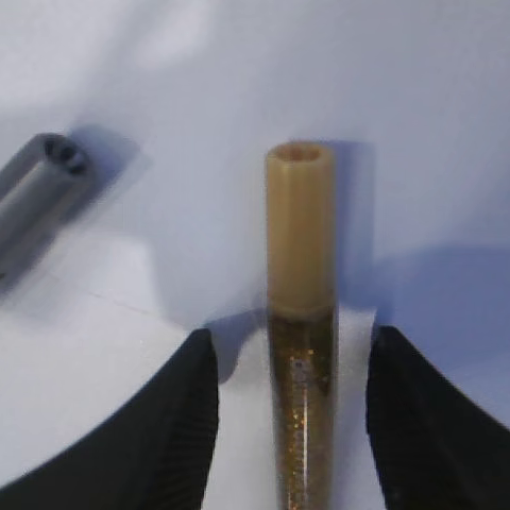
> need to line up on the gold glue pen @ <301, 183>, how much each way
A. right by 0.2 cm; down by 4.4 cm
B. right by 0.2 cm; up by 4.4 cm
B
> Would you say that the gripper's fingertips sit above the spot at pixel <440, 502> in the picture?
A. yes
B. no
A
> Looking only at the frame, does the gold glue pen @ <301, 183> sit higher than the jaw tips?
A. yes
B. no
A
